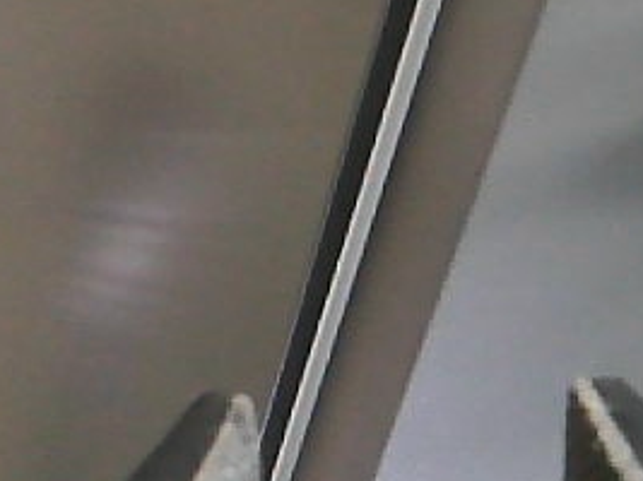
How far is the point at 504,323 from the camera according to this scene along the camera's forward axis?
47.7 cm

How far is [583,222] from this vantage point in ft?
1.507

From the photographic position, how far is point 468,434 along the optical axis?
1.665ft

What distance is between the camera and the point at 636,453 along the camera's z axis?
99 mm

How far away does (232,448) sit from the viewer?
104 millimetres
